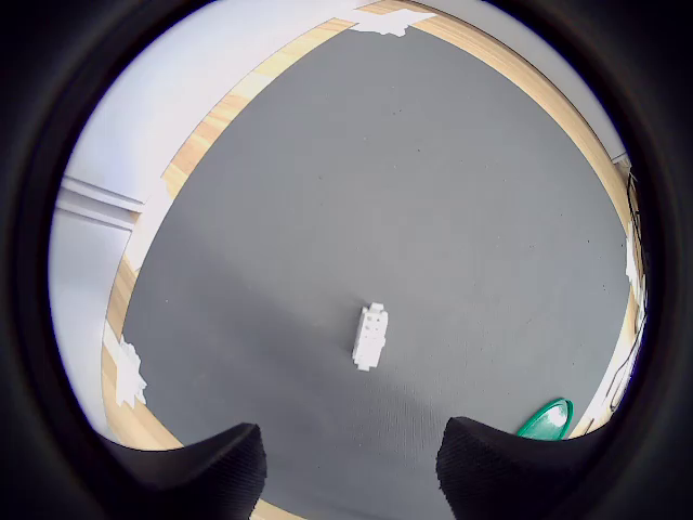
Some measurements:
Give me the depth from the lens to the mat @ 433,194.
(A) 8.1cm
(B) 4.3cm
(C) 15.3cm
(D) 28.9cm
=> (C)
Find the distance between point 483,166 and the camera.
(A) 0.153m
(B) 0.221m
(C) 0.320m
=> (A)
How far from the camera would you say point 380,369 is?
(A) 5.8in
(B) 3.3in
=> (A)
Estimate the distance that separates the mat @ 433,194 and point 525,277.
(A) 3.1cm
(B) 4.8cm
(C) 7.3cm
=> (C)
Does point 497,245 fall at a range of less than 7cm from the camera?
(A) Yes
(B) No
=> (B)
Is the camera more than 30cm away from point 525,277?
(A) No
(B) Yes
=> (A)
